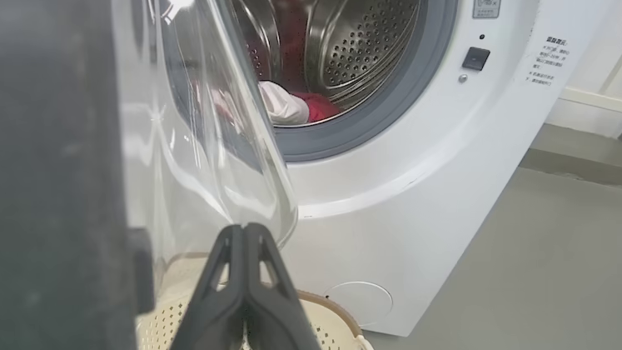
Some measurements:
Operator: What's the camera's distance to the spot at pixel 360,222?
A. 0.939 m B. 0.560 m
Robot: B
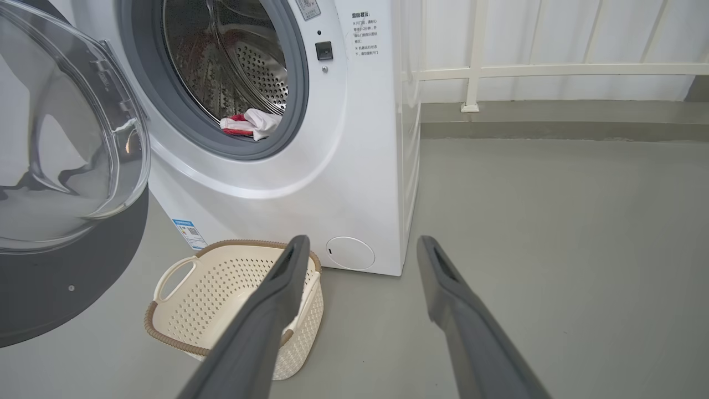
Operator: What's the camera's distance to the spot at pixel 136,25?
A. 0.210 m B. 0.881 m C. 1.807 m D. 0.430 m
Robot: D
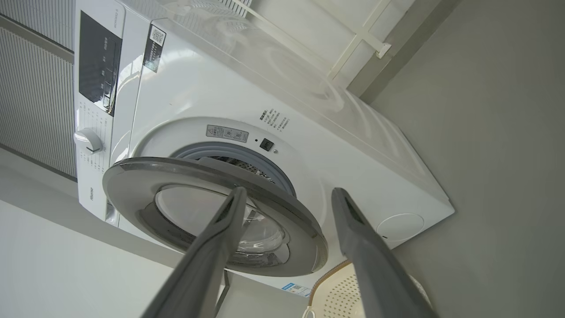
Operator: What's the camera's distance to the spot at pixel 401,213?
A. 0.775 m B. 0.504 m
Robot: B
